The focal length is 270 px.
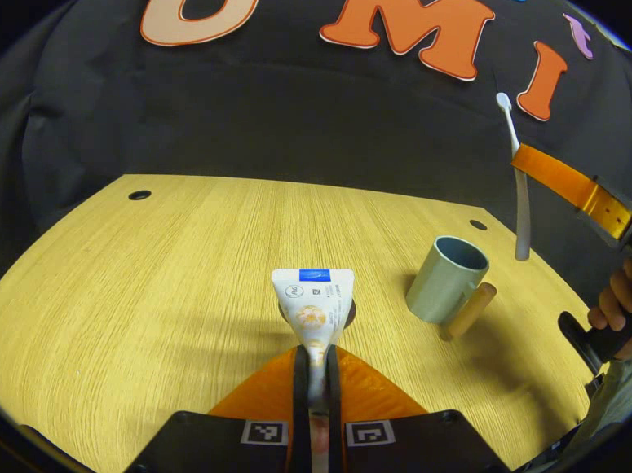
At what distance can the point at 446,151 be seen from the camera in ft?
2.117

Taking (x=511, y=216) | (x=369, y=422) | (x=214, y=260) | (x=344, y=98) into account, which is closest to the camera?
(x=369, y=422)

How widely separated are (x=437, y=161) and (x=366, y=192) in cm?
24.0

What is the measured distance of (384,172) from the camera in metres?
0.692

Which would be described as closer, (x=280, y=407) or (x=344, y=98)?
(x=280, y=407)

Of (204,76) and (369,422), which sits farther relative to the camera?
(204,76)

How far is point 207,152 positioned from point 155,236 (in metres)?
0.328

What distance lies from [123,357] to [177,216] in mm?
332

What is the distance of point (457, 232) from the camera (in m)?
0.576

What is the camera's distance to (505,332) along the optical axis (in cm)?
30.1

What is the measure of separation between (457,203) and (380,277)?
0.579m

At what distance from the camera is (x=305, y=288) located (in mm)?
140

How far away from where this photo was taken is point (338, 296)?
137 millimetres

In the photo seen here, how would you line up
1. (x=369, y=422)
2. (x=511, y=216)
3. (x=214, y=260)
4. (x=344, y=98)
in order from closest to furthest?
1. (x=369, y=422)
2. (x=214, y=260)
3. (x=344, y=98)
4. (x=511, y=216)

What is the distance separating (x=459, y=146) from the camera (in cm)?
63.1

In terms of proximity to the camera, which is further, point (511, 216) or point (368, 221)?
point (511, 216)

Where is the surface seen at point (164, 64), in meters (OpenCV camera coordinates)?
(-0.362, -0.468, 0.410)

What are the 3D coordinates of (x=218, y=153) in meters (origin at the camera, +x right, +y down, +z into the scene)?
(-0.255, -0.247, 0.616)

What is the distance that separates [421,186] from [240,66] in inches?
24.56

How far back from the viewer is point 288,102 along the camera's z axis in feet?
1.765

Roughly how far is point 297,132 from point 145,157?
421 millimetres

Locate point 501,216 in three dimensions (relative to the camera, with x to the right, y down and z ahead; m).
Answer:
(0.701, -0.091, 0.807)

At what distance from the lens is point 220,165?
0.642m
